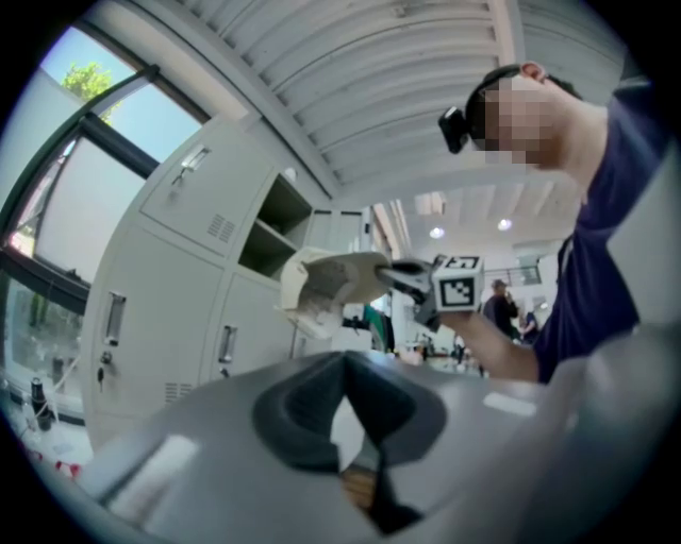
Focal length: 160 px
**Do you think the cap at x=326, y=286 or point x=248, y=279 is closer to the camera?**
That would be the cap at x=326, y=286.

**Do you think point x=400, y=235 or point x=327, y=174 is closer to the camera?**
That would be point x=327, y=174.

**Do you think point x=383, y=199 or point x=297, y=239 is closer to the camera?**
That would be point x=297, y=239.

